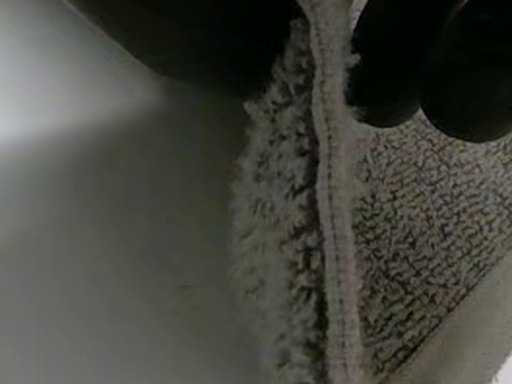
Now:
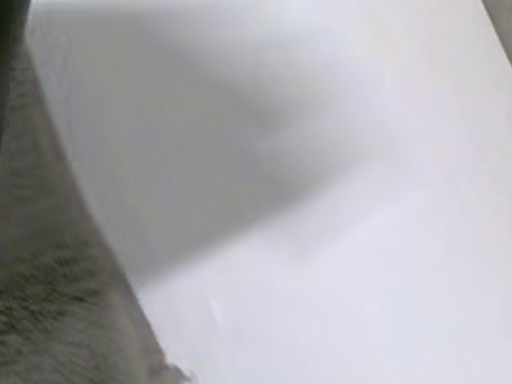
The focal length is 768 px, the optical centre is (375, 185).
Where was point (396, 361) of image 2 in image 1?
out of view
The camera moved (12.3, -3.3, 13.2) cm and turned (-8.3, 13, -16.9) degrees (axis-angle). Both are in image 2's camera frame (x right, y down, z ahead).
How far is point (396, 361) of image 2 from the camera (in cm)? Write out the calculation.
Same point in image 1: out of view, so can't triangulate
Estimated depth: about 30.2 cm
